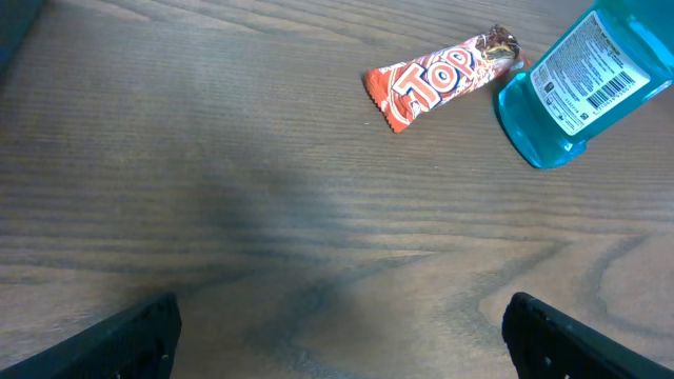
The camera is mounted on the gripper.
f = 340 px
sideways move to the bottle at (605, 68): 0.163 meters to the right
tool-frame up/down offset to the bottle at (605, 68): 0.048 meters up
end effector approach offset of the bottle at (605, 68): 0.148 meters
